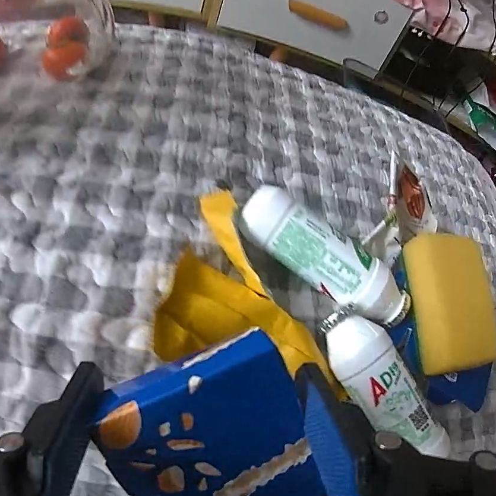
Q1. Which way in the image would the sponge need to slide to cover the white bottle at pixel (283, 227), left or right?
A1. left

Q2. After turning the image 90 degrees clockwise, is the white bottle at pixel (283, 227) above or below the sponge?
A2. above

